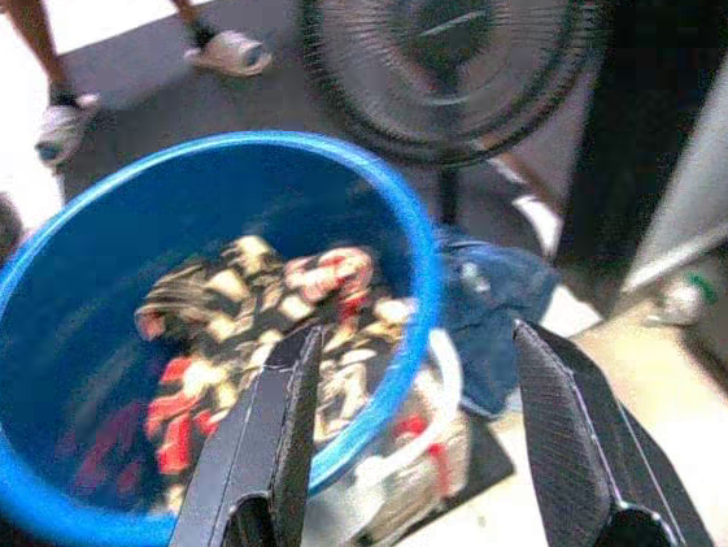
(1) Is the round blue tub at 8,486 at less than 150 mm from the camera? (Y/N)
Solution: N
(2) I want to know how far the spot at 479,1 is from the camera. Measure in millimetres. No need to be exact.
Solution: 580 mm
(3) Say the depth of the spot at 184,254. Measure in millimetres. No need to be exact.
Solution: 492 mm
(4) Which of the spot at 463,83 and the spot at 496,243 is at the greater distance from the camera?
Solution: The spot at 496,243
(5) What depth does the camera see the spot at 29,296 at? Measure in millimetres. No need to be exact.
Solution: 367 mm
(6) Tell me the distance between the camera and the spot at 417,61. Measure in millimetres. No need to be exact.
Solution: 614 mm
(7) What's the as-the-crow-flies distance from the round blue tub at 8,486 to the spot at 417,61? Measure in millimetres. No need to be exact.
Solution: 550 mm
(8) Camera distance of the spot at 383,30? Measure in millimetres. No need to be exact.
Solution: 589 mm
